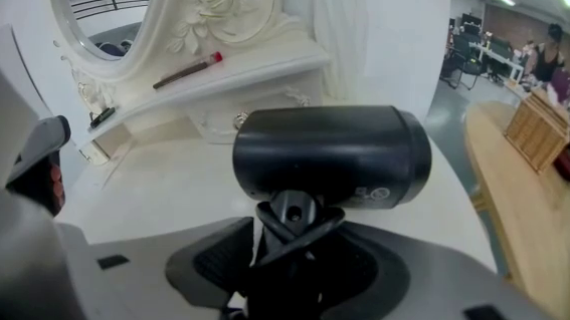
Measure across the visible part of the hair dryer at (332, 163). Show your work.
Actual size ~ 6.4 cm
Endpoints: (332, 106), (332, 205)
Apparent size = 205 - 106 = 99 px
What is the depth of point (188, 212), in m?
0.14
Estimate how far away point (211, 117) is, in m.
0.17
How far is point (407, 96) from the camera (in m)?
0.29
